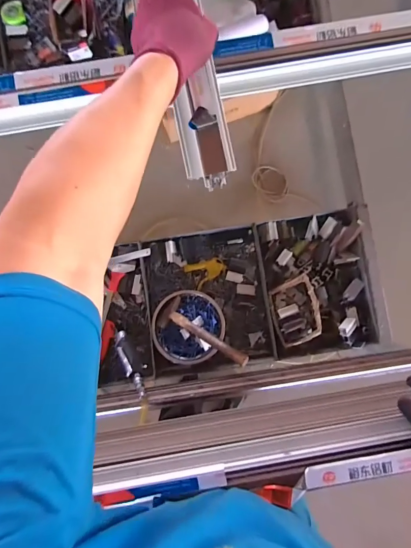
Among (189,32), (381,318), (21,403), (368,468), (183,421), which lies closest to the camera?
(21,403)

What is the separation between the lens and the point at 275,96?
4.835 ft

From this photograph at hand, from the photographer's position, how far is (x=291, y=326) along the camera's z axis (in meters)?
0.93

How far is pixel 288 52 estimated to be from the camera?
485 mm

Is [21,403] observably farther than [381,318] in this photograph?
No

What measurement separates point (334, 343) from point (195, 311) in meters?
0.41

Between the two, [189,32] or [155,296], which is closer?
[189,32]

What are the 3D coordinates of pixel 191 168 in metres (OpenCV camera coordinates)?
(-0.020, -0.152, 0.468)

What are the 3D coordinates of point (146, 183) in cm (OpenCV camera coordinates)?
(-25.8, -39.7, 141.2)

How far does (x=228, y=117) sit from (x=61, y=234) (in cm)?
134.5

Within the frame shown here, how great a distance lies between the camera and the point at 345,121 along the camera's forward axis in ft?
3.08

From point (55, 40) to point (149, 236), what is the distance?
76.9 centimetres

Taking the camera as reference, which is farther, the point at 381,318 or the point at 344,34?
the point at 381,318

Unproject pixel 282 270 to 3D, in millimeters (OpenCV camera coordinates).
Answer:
(227, -12, 962)

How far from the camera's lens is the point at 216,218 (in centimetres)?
154.8

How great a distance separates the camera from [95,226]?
265mm

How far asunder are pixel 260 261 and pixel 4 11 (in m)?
1.09

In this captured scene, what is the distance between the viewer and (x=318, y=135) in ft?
3.61

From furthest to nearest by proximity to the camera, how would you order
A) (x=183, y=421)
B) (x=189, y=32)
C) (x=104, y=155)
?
(x=183, y=421) > (x=189, y=32) > (x=104, y=155)

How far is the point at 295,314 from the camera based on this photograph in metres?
0.94

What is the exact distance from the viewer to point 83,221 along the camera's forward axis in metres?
0.26

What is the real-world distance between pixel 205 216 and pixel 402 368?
1018mm
